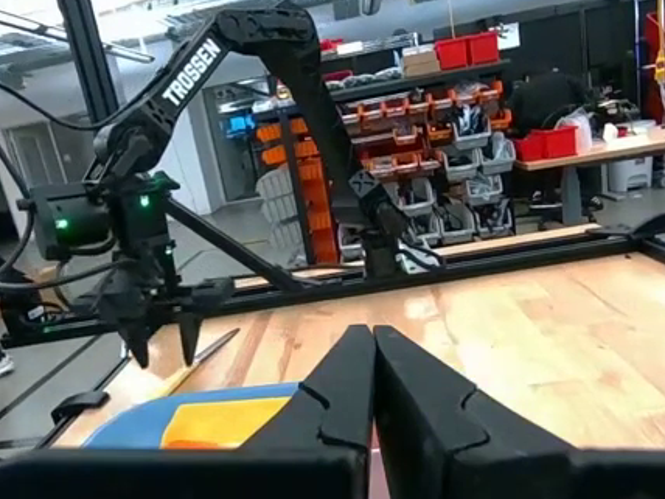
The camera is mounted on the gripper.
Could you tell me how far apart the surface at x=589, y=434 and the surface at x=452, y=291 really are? In the real scene, the surface at x=589, y=434 and the surface at x=452, y=291 are separated by 34.3 cm, point to point.
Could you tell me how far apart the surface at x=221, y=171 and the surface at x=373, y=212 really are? In the real scene, the surface at x=221, y=171 and the surface at x=373, y=212 are separated by 415.0 cm, point to point.
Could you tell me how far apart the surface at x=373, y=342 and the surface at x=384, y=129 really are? In the real scene, the surface at x=373, y=342 and the surface at x=384, y=129 are separated by 248.2 cm, point to point.
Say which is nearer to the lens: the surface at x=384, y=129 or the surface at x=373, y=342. In this photo, of the surface at x=384, y=129 and the surface at x=373, y=342, the one closer to the camera is the surface at x=373, y=342.
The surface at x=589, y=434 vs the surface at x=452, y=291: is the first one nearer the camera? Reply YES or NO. YES.
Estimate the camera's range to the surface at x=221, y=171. From the lens, the surface at x=221, y=171 is about 467.3 cm away.
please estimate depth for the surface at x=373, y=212 The range from the camera to the surface at x=373, y=212 is 72.8 cm.
